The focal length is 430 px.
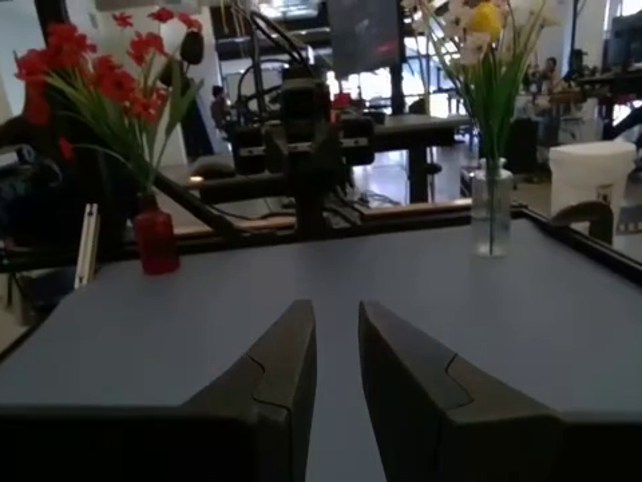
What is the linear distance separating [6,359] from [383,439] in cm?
53.4

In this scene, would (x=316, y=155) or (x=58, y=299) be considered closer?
(x=316, y=155)

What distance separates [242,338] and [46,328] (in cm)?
27.0

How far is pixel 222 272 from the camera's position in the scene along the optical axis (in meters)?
0.657

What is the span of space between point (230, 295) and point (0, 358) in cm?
27.4

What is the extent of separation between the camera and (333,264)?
654 mm

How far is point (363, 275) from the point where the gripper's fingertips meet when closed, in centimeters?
50.1

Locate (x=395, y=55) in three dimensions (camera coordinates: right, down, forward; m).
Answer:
(0.180, -0.455, 1.078)

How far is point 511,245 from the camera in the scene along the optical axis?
66.2cm

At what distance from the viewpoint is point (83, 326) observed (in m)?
0.525

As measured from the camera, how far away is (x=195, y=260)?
71.9 centimetres

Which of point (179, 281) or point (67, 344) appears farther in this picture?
point (179, 281)

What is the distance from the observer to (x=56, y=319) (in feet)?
1.810

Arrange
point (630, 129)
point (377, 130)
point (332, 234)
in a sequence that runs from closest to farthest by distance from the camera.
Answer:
point (332, 234) → point (377, 130) → point (630, 129)

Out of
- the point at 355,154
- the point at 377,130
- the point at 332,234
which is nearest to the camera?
the point at 355,154

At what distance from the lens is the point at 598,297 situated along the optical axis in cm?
49.5

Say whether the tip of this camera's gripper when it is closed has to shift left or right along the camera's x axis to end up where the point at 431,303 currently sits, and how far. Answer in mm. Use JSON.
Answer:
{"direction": "right", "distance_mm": 123}

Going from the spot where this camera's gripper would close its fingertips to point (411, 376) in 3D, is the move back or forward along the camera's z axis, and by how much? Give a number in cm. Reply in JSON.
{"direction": "back", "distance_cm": 4.2}

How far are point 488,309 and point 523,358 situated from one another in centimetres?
9.3

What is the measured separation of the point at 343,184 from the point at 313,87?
222 mm

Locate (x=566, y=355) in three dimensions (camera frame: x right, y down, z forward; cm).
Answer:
(22.0, 10.3, 40.0)

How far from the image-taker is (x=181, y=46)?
598mm

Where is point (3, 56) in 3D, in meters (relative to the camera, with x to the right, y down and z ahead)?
(-3.431, -1.988, 4.470)

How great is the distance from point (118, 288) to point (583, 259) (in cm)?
65.7

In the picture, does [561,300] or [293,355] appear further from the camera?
[561,300]

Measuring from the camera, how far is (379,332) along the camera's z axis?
8.4cm

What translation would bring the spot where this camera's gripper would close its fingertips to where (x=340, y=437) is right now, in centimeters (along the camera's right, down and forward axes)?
(1.0, 12.8, 21.5)
